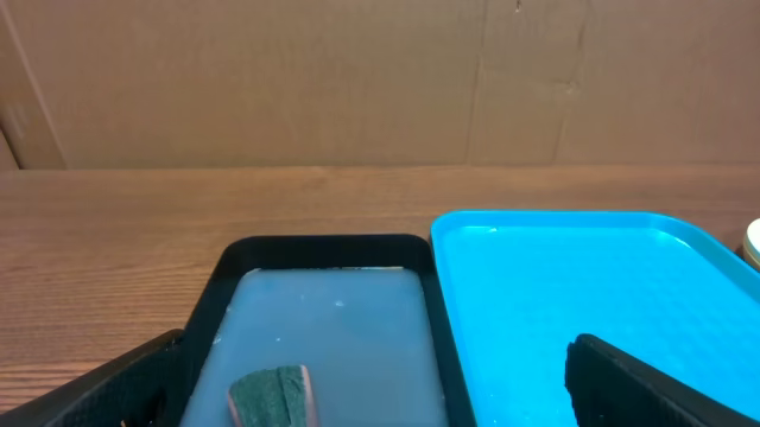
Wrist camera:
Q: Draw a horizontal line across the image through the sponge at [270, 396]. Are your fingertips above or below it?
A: Above
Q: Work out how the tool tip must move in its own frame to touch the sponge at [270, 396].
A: Left: 6.7 cm / down: 12.9 cm / forward: 8.9 cm
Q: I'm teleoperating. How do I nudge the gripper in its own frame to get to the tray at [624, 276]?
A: Right: 23.6 cm / down: 14.7 cm / forward: 23.9 cm
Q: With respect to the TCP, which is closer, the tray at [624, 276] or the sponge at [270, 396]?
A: The sponge
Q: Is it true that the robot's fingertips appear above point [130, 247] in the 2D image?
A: No
